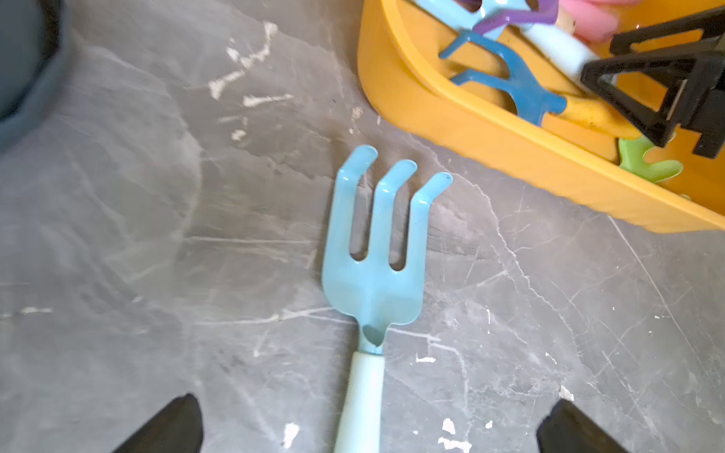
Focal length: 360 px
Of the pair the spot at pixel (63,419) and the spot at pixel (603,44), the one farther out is the spot at pixel (603,44).
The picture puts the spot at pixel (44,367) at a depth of 5.8 inches.
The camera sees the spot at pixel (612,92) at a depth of 10.4 inches.
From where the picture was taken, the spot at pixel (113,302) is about 6.3 inches away.
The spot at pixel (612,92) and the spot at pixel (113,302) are 13.4 inches apart.
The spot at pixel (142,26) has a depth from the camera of 7.3 inches.
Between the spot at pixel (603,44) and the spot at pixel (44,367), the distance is 17.6 inches.
